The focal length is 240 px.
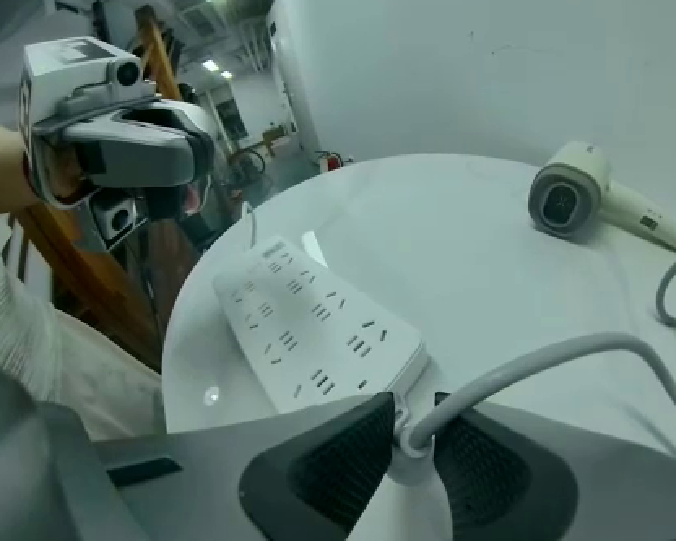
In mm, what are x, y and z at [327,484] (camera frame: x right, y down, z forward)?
(-7, 63, 61)

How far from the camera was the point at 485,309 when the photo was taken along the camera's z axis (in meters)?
0.16

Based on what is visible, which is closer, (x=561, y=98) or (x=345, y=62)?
(x=561, y=98)

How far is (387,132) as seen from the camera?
0.83 meters

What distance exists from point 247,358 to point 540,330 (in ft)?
0.68

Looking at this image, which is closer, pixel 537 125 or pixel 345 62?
pixel 537 125

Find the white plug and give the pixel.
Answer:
(395,533)

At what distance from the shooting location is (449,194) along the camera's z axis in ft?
0.94

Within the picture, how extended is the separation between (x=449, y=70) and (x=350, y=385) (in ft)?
1.98

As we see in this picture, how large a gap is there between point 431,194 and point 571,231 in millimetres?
182

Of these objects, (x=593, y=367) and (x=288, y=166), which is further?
(x=288, y=166)

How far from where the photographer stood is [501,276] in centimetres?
17.0

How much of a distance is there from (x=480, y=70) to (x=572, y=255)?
0.40 meters

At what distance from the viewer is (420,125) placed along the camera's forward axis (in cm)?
60.5

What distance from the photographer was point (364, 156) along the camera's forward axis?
120.8cm

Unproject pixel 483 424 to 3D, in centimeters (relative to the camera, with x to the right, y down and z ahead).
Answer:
(4.4, 5.1, 6.1)

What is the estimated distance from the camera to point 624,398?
70 millimetres

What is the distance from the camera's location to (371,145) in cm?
104.9
